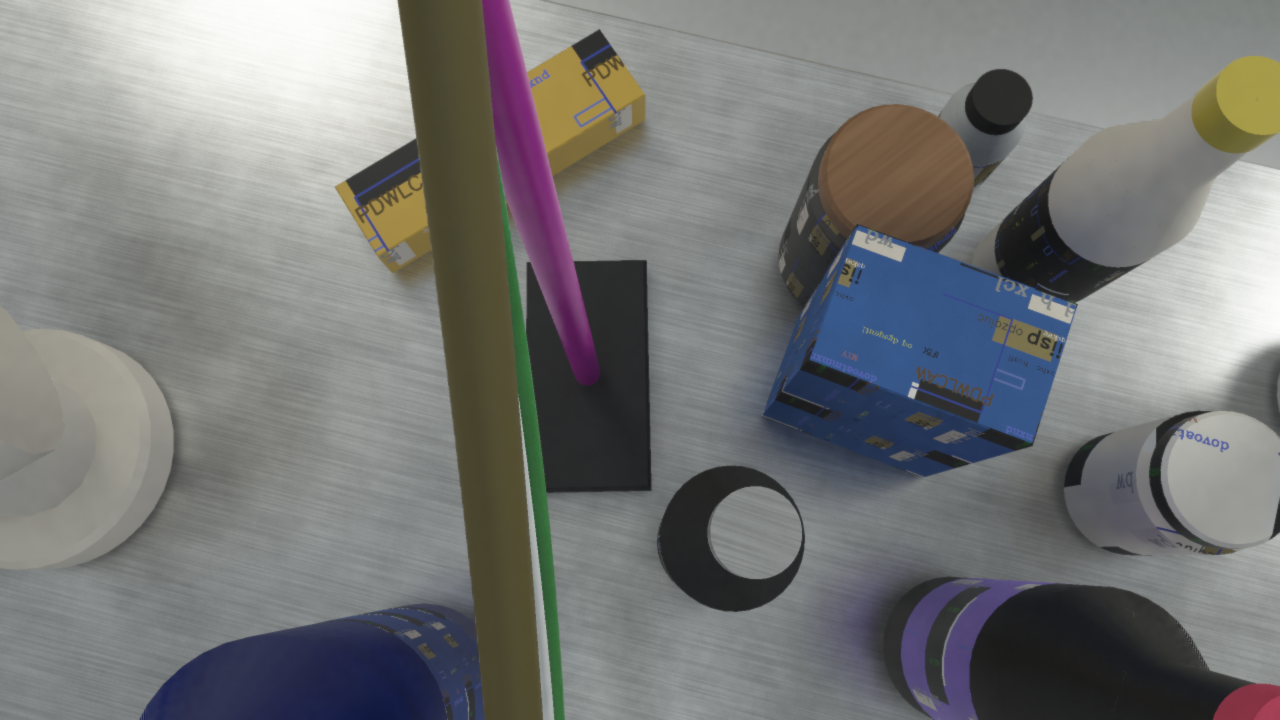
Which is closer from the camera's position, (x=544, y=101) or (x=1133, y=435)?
(x=1133, y=435)

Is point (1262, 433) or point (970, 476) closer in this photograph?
point (1262, 433)

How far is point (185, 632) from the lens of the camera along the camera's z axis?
21.94 inches

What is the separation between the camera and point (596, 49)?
0.58m

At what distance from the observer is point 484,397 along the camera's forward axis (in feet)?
0.62

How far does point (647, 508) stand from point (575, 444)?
54 mm

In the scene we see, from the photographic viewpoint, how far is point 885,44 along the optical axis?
56.20 inches

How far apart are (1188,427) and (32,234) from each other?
24.52 inches

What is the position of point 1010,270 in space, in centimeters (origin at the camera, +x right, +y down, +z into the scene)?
(19.3, -4.7, 53.9)

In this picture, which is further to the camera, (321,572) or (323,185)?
(323,185)

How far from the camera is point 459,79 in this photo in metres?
0.16

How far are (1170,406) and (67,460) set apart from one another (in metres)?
0.59

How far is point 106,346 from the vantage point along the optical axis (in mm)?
561

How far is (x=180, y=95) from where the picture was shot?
61.6 centimetres

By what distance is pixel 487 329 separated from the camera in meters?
0.18

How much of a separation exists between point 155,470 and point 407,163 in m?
0.21

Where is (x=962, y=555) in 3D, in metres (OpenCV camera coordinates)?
(0.176, 0.106, 0.563)
